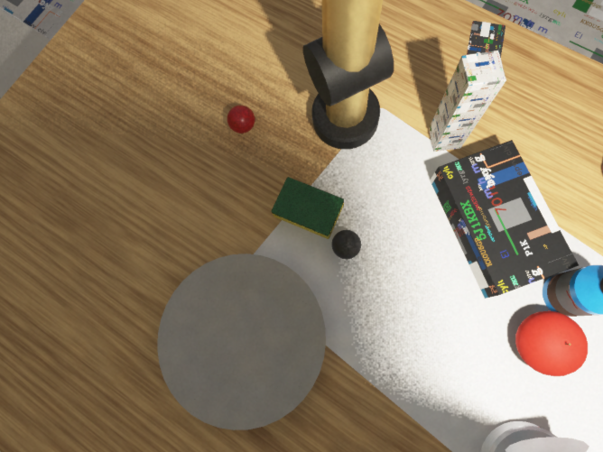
From the lens, the ball near (240, 119) is about 67.1 centimeters away.
The box near (466, 99) and the ball near (240, 119) are 32.8 centimeters apart.
Measured in 3D, the distance from the card near (486, 38) to the surface at (505, 179) is 27.3 centimeters.
From where the picture was taken, the card near (486, 38) is about 71.5 centimeters away.
Weighing the box near (466, 99) against the surface at (568, 191) for camera distance, the nearer is the box near (466, 99).
The surface at (501, 447) is at a depth of 54.2 centimeters.
